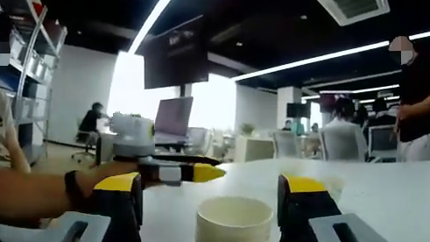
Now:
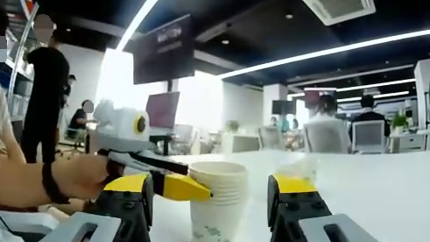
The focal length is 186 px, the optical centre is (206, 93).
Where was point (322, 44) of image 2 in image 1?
[337, 45]
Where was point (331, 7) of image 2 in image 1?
[346, 7]
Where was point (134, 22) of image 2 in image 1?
[146, 24]
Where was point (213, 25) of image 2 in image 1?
[227, 27]
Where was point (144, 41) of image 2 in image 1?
[157, 44]
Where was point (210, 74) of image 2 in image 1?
[224, 77]
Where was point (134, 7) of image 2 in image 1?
[146, 9]
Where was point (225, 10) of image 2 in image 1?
[238, 11]
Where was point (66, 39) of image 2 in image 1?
[78, 42]
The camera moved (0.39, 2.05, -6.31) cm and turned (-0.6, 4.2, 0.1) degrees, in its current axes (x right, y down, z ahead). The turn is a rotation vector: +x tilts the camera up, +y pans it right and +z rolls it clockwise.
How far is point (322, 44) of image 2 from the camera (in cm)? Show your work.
Same point in image 1: (337, 45)
Lens distortion: too large to triangulate
Depth ~ 352.8 cm
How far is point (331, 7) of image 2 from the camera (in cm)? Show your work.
Same point in image 1: (346, 7)
Lens distortion: too large to triangulate
Depth ~ 198.7 cm
